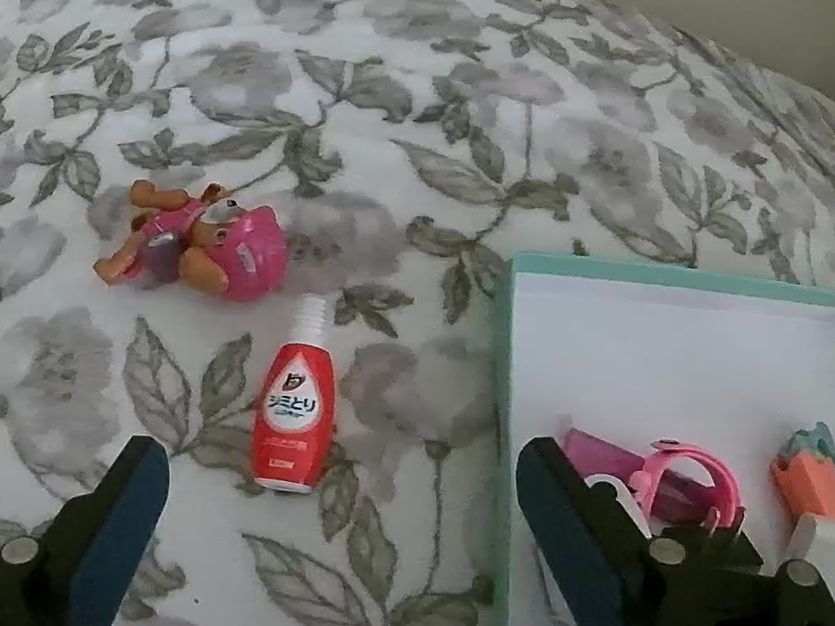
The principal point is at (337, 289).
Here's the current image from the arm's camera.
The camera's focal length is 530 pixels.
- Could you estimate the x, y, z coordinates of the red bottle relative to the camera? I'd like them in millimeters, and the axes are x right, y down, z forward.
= (-15, 36, 179)
